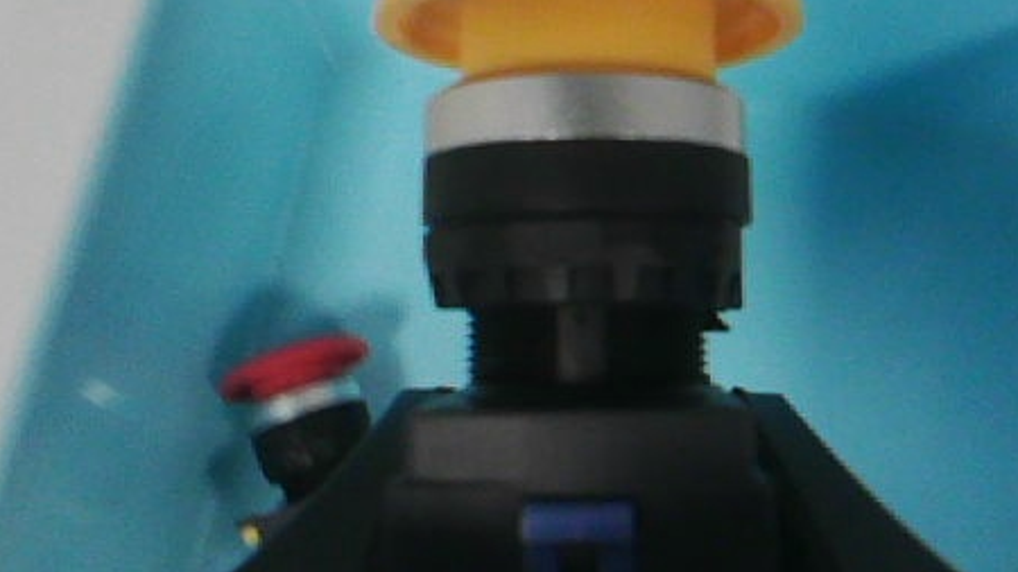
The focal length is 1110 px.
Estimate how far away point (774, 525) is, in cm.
8.8
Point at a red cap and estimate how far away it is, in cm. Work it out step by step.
Pixel: (315, 360)
Edges: (220, 390), (366, 344)
Size in the image = √((366 − 220)² + (390 − 344)²) = 153 px
Physical size ≈ 3.8 cm
Depth = focal length × physical size ÷ size in the image = 1110 × 3.8 ÷ 153 = 27.6 cm
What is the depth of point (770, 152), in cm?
34.3
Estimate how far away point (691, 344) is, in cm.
10.2
